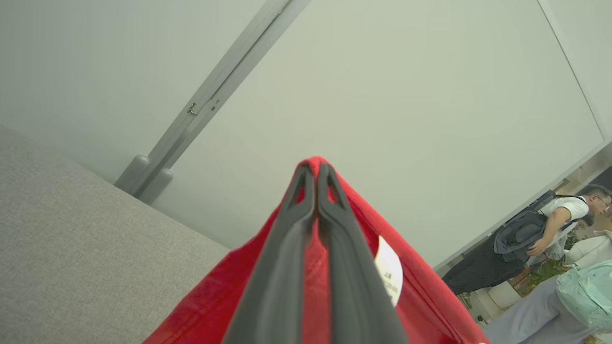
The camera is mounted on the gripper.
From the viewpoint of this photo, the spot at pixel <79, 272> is 28.3 cm away.
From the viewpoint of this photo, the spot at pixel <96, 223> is 33.5 cm away.
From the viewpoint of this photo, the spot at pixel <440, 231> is 83.2 cm away.
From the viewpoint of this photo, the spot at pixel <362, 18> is 51.9 cm away.
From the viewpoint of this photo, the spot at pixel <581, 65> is 59.0 cm away.
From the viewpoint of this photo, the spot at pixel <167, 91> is 56.8 cm away.
